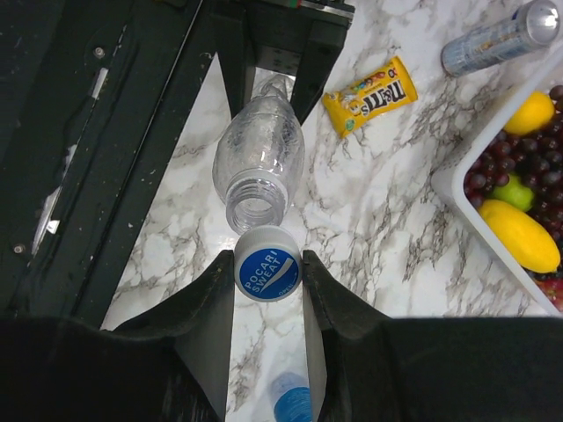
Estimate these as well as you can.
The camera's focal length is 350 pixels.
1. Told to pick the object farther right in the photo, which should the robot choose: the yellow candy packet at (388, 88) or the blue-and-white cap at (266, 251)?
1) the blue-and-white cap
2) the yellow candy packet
2)
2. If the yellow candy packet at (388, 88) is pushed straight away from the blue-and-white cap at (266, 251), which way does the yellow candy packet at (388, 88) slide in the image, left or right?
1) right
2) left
1)
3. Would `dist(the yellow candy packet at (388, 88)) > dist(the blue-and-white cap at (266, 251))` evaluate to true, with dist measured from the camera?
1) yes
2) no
1)
